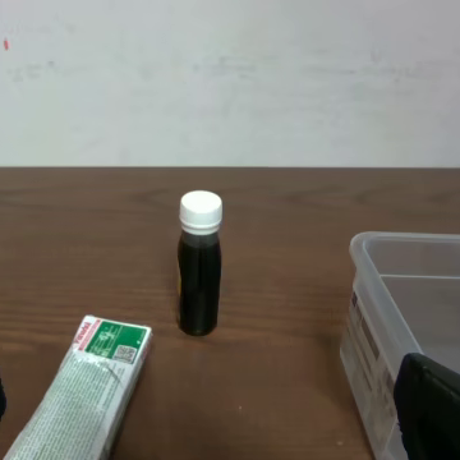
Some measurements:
Question: Suppose two grippers wait at opposite side edges of the image. Which one, right or left, has the shorter reach to the container at (449, 288)? Answer in JSON.
Answer: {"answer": "right"}

Question: Which side should I shove the container at (449, 288) from, left or right, so it slides out of the frame across the closer side edge? Answer in JSON.
Answer: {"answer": "left"}

